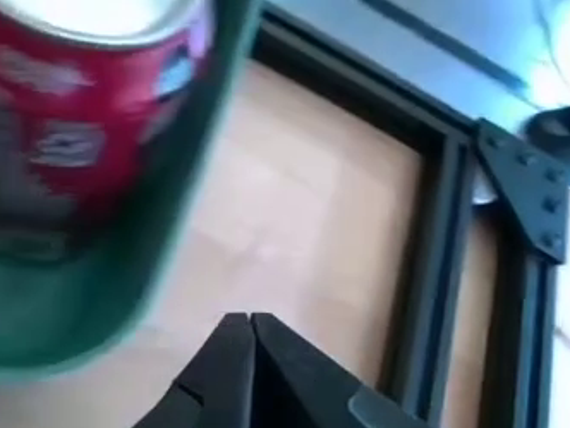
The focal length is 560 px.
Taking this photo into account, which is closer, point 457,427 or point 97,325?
point 97,325

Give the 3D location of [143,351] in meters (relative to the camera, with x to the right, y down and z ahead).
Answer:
(-0.055, 0.053, 0.207)

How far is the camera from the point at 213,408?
6.6 cm

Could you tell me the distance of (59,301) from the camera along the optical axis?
19.7 cm

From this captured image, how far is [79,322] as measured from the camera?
7.69 inches

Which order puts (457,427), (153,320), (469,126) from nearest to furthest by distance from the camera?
(153,320)
(457,427)
(469,126)

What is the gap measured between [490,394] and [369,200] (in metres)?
0.10

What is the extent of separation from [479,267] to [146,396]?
175mm

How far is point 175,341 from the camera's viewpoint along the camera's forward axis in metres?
0.21

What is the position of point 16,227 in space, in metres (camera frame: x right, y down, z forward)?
(-0.092, 0.004, 0.180)

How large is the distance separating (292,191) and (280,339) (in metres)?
0.18

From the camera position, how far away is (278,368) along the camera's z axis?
0.274ft

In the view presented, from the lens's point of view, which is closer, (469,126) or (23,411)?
(23,411)

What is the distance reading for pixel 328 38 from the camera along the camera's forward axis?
29.5 centimetres

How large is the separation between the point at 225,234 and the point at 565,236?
0.584 feet

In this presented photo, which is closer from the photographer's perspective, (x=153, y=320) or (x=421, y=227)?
(x=153, y=320)

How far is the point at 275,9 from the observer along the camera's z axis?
0.29 meters

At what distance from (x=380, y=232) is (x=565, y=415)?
0.403ft

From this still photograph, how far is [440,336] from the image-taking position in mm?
250

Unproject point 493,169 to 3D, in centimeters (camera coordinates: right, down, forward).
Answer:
(10.2, -2.1, 29.6)

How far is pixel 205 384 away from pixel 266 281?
17.0 cm

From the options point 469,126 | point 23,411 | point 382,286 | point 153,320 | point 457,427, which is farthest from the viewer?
point 469,126

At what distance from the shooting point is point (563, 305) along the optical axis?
0.31m
